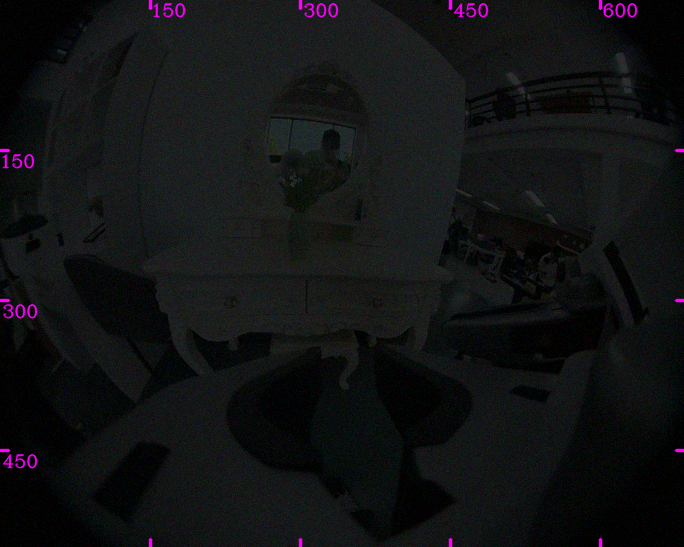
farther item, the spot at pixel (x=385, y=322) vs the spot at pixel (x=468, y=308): the spot at pixel (x=468, y=308)
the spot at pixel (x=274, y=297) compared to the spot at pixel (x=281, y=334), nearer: the spot at pixel (x=274, y=297)
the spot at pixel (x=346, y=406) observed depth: 74.0 cm
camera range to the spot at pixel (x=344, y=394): 79.8 cm
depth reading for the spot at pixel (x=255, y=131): 49.4 cm
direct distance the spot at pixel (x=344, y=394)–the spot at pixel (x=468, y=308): 202.5 cm
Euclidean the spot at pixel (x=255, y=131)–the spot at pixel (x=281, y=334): 84.6 cm
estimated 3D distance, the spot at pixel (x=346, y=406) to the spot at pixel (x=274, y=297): 77.8 cm
